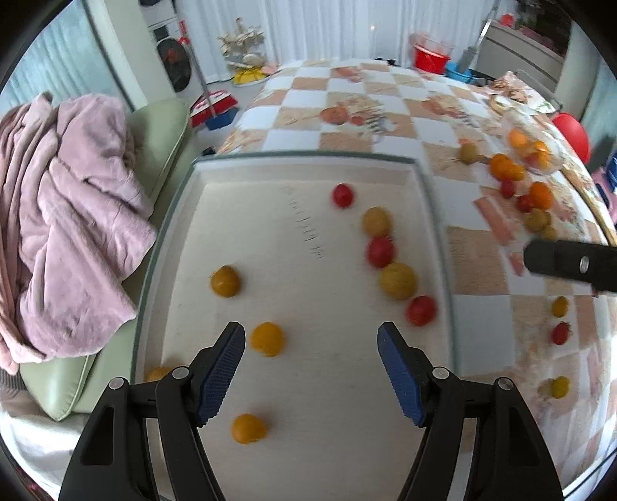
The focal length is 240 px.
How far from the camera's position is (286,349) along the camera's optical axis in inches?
5.96

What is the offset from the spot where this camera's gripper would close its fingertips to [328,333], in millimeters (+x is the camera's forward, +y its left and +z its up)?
(24, -12, -13)

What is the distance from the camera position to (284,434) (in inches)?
4.98

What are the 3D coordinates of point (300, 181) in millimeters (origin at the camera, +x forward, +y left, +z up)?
(215, 10, 77)

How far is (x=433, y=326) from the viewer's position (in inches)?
5.74

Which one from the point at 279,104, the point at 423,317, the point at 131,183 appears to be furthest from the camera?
the point at 131,183

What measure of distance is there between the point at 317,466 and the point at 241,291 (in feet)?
0.453

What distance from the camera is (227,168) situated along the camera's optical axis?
202 mm

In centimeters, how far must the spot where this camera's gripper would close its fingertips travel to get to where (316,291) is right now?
4.0

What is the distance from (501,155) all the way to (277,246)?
0.924 ft

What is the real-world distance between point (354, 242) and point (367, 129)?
17.3 centimetres

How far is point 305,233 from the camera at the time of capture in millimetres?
188

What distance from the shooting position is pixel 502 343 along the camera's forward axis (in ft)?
0.461

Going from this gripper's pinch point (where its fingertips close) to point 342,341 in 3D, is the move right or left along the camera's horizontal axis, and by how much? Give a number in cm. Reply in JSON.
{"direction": "right", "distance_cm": 2.1}

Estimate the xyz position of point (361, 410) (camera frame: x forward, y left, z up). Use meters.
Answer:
(0.132, -0.033, -0.096)

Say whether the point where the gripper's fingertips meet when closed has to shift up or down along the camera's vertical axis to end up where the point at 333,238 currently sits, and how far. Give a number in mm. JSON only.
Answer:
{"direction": "up", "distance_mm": 54}

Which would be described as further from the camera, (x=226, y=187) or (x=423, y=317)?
(x=226, y=187)

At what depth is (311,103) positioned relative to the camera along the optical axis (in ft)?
0.967

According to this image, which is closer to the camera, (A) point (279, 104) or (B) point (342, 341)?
(B) point (342, 341)

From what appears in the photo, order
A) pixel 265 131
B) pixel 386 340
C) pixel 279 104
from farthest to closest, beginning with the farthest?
pixel 279 104, pixel 265 131, pixel 386 340

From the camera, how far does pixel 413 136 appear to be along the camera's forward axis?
9.84 inches

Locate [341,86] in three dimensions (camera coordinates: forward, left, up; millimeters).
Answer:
(322, -53, 301)

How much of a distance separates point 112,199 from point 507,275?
1.873 feet

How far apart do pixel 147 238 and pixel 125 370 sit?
0.363 metres

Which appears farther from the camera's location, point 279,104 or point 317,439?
point 279,104

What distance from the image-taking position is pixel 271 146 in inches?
9.78

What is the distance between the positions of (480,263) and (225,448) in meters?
0.252
